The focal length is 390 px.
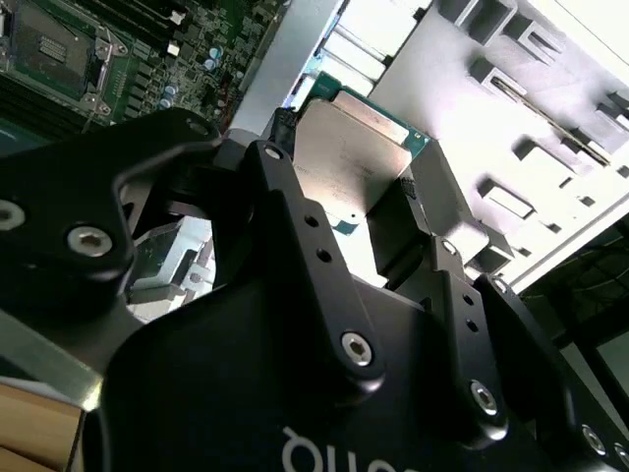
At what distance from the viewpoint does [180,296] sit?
0.264 meters

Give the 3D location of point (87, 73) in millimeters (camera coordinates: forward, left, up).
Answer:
(311, 181, 130)

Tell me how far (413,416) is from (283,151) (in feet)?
0.259

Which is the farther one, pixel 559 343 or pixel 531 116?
pixel 559 343

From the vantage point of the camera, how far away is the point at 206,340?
6.5 centimetres

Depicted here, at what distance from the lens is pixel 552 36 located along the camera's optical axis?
0.905 ft

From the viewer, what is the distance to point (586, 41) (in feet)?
0.982

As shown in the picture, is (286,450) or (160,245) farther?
(160,245)

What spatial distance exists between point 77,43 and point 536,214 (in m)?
0.430

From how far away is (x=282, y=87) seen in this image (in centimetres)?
16.6

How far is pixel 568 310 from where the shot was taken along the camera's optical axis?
4.882 feet

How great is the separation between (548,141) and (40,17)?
0.425 metres

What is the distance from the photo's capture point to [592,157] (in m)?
0.329

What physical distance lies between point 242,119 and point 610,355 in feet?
5.105

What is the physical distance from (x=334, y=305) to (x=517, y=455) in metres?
0.049

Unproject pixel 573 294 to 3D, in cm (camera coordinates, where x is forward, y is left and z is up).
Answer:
(157.2, -106.5, -24.4)

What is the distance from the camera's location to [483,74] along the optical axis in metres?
0.297

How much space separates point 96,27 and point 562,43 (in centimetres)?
34.5

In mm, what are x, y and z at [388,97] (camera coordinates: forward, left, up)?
(330, -65, 116)

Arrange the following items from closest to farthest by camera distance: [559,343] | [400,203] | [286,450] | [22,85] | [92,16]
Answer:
[286,450] → [400,203] → [92,16] → [22,85] → [559,343]

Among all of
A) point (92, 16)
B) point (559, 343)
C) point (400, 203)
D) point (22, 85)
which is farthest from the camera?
point (559, 343)

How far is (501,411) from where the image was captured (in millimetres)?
73

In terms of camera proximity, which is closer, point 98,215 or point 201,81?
point 98,215
